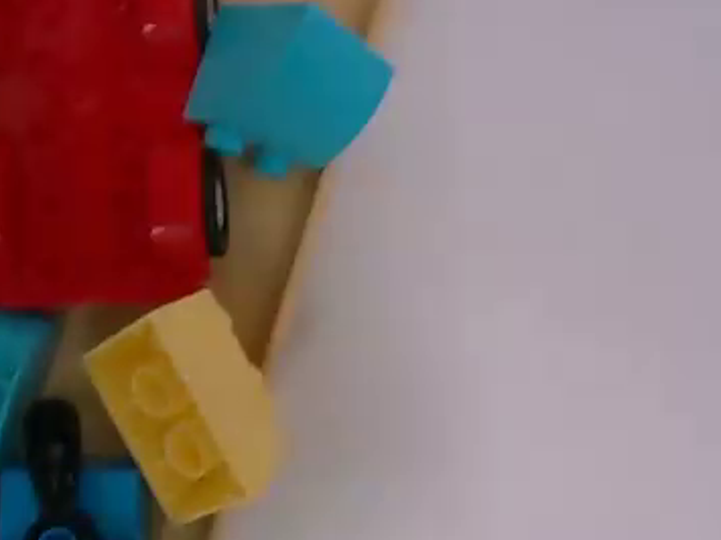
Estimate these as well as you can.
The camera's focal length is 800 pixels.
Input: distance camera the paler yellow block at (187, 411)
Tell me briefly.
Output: 188mm from the camera.
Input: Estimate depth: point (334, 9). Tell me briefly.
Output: Around 221mm.
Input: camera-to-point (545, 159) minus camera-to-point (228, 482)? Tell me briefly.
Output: That's about 41mm.
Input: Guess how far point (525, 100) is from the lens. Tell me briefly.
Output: I'd estimate 226mm.
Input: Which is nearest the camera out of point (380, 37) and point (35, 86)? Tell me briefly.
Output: Point (35, 86) is closest.
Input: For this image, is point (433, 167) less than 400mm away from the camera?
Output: Yes.
